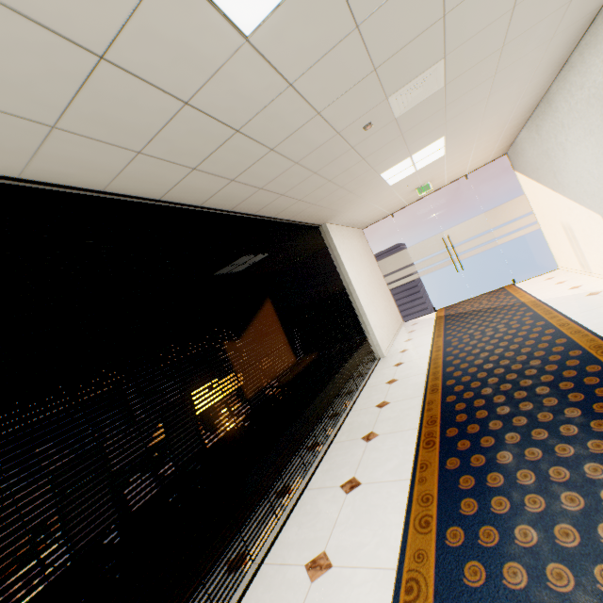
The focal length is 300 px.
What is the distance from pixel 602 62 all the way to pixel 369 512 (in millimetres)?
4783

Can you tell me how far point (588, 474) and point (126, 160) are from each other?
3.53 metres

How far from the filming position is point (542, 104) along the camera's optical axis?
4.55 m

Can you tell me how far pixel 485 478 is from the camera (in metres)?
2.08

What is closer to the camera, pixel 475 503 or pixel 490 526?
pixel 490 526

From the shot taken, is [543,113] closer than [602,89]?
No

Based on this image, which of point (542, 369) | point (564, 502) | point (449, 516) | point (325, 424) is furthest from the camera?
point (325, 424)

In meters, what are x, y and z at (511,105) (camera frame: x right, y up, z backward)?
(2.93, 2.74, -4.22)

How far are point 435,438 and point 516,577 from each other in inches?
52.7

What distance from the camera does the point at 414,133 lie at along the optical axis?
370 centimetres

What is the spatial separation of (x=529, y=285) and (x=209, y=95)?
7.64 m

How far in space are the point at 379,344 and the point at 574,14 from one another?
4963 mm

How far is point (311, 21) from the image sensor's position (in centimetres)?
164

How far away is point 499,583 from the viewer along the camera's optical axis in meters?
1.44

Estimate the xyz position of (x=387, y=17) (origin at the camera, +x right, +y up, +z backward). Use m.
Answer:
(0.52, 1.73, -1.83)

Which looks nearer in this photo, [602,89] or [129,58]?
[129,58]

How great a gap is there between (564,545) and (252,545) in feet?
6.42

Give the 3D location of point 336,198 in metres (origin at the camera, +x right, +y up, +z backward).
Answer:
(0.58, 1.68, -4.92)

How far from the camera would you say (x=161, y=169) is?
2.31m

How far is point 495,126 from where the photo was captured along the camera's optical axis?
4.82 m

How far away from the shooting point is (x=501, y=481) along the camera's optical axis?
1999mm

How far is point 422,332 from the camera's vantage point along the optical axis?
6805 mm

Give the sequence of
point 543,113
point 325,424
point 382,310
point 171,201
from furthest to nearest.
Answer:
point 382,310, point 543,113, point 325,424, point 171,201
